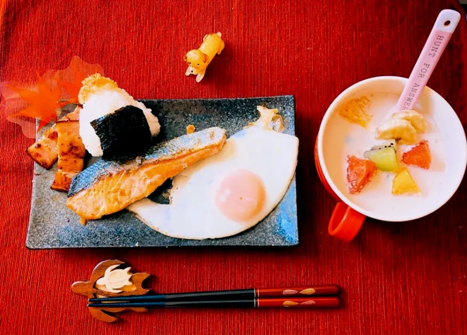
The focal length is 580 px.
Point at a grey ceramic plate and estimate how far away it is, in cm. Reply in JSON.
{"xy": [131, 227], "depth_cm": 51.3}
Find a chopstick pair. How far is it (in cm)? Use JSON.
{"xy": [231, 298], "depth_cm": 50.5}
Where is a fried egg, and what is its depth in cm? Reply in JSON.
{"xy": [228, 185], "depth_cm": 51.1}
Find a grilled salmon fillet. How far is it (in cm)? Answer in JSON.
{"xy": [138, 174], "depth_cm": 50.8}
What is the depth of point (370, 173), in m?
0.47
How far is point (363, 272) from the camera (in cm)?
51.2
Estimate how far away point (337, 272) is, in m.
0.51
